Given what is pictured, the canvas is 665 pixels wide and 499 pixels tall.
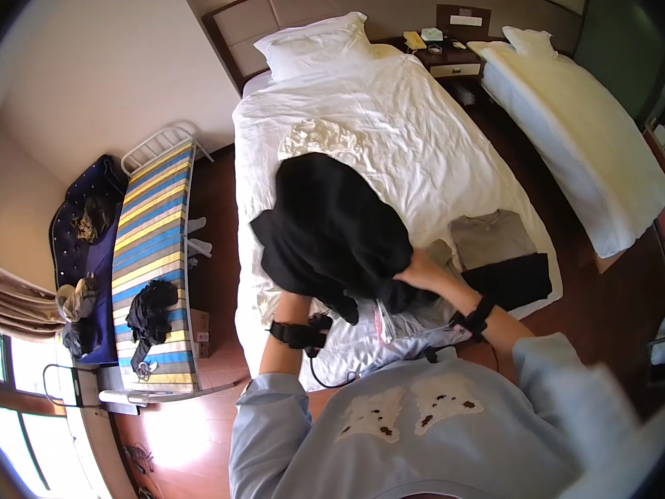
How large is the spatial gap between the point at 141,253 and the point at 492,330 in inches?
68.99

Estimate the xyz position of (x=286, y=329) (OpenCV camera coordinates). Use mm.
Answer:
(-64, 109, 334)

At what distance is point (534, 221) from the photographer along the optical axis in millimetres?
752

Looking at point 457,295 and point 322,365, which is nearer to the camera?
point 457,295

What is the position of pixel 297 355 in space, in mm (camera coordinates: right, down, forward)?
(-51, 152, 343)

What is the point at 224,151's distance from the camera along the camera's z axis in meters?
1.928

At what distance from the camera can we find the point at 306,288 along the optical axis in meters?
0.345

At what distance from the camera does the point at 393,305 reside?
54.7 cm

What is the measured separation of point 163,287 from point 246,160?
0.831 meters

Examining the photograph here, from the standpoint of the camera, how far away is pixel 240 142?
1.241 m

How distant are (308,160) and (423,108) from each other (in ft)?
3.650

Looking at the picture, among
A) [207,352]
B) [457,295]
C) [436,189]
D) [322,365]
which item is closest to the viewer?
[457,295]

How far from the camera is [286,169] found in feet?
0.959

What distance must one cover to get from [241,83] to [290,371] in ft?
6.318

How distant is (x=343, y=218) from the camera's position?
28.5cm

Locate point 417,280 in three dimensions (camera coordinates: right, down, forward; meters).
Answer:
(0.132, 0.049, 0.382)

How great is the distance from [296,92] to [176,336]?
149.8 cm

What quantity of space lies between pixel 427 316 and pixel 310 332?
0.408 m

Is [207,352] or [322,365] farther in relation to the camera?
[207,352]

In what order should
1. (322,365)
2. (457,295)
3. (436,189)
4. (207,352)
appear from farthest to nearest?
(207,352) → (436,189) → (322,365) → (457,295)

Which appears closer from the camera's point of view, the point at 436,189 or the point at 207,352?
the point at 436,189

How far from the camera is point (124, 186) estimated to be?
66.30 inches

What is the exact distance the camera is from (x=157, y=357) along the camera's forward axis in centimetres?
106.8
